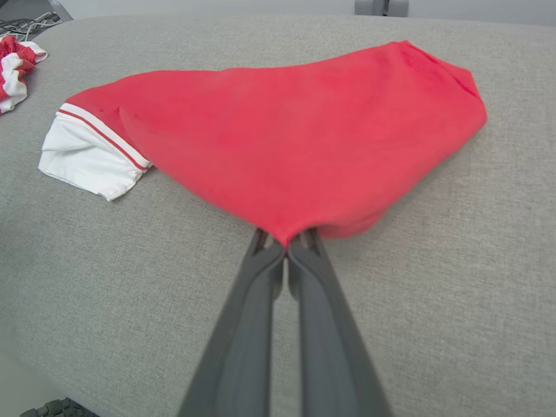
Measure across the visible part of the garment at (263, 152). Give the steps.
True span ≈ 42.2 cm
Edges: (55, 177), (481, 126)
Span in the image = √((481 − 55)² + (177 − 126)²) = 429 px
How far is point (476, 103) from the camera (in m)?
0.25
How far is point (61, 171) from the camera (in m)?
0.32
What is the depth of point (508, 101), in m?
0.28
